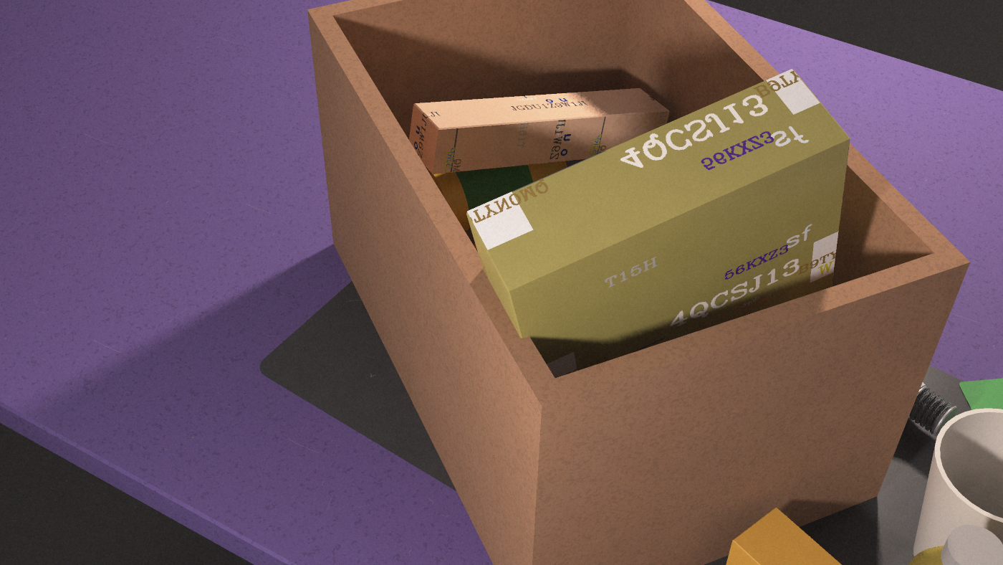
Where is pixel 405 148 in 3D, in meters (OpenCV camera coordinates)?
(-0.057, -0.081, 0.735)

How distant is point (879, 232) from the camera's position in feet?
2.358

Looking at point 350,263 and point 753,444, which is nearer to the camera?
point 753,444

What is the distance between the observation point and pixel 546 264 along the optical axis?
595 millimetres

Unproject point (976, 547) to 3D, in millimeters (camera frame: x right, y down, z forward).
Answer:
(251, 140, 648)

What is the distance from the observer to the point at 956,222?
1.026 m

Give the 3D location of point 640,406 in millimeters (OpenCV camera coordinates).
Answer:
(72, 64, 631)

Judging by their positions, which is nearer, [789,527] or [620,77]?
[789,527]

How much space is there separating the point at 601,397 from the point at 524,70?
39.5cm

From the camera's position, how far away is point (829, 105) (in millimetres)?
1138

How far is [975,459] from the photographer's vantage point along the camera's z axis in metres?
0.773

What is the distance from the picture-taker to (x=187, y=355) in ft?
2.978

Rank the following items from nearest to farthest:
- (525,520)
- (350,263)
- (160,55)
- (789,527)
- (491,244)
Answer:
(491,244) → (525,520) → (789,527) → (350,263) → (160,55)

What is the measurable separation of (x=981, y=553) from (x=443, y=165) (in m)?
0.412

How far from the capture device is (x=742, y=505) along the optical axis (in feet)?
2.475

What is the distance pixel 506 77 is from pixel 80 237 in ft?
1.220

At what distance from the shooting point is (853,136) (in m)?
1.106

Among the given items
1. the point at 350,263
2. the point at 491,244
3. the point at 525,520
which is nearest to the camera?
the point at 491,244

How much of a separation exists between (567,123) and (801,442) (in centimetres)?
27.9

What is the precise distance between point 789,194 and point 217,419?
0.446 metres

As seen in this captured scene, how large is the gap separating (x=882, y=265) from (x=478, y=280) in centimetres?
24.8

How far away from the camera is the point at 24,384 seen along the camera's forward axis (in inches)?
34.86
